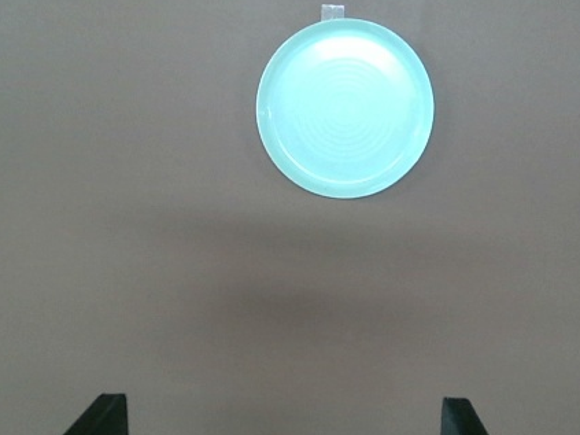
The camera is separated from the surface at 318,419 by 0.642 metres.
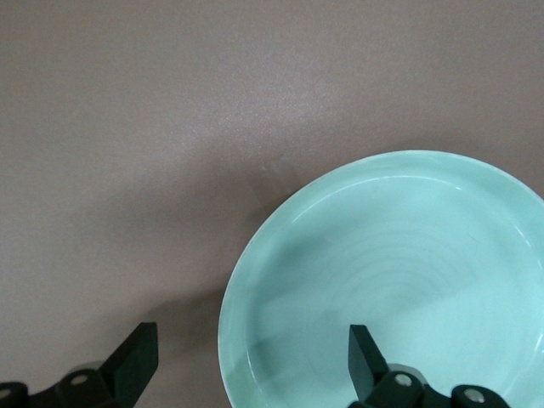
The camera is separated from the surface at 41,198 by 0.158 metres.
